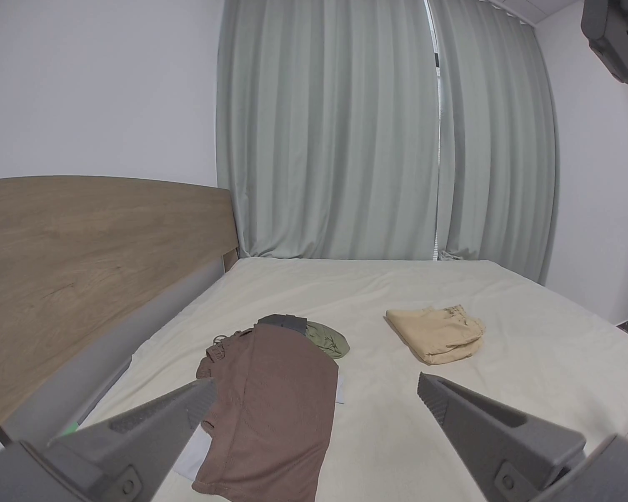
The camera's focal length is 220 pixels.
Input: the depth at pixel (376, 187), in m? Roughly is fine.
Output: ~1.40 meters
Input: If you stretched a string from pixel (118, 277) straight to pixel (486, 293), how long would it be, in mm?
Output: ~1441 millimeters
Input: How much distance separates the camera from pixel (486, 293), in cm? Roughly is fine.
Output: ~87 centimeters
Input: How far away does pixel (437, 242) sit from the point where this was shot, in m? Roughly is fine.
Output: ~1.50 meters
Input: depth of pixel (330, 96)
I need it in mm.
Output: ~1248 millimeters
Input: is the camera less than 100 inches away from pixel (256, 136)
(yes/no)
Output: yes
